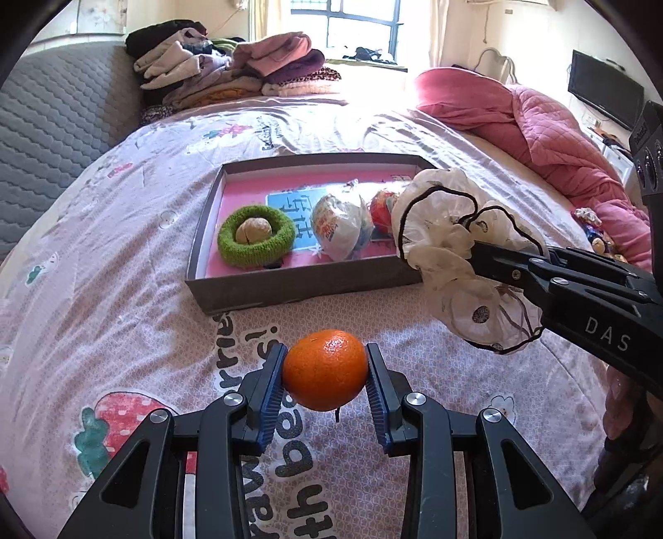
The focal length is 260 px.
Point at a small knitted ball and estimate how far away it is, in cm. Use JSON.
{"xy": [256, 229], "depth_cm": 21.0}
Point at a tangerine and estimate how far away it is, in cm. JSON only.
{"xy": [325, 369], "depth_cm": 9.4}
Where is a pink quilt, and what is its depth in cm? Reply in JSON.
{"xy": [500, 122], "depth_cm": 56.6}
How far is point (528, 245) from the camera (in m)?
0.110
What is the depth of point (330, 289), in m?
0.193
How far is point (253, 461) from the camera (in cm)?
11.4
